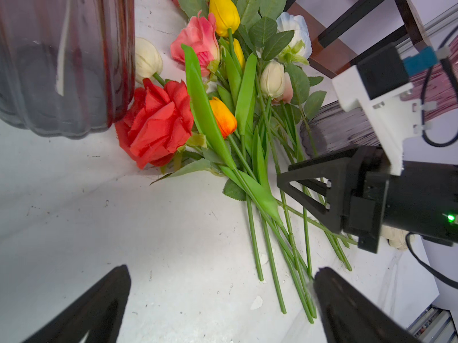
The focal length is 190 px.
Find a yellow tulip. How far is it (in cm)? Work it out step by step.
Pixel: (226, 16)
Edge pixels: (215, 19), (237, 11)
Size in pixels = sqrt((237 - 215)^2 + (19 - 11)^2) = 23 px
True size ≈ 3.1 cm
Distance = focal length * true size / size in pixels = 190 * 3.1 / 23 = 25.6 cm
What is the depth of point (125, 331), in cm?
14.8
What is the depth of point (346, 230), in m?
0.177
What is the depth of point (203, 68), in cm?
23.2
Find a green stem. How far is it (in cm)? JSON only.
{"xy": [264, 224], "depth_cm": 24.6}
